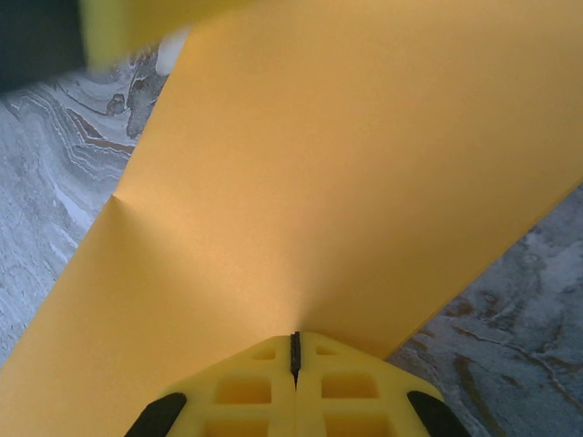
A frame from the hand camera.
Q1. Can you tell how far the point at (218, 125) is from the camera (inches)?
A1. Roughly 3.8in from the viewpoint.

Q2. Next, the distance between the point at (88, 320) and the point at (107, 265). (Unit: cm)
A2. 2.5cm or so.

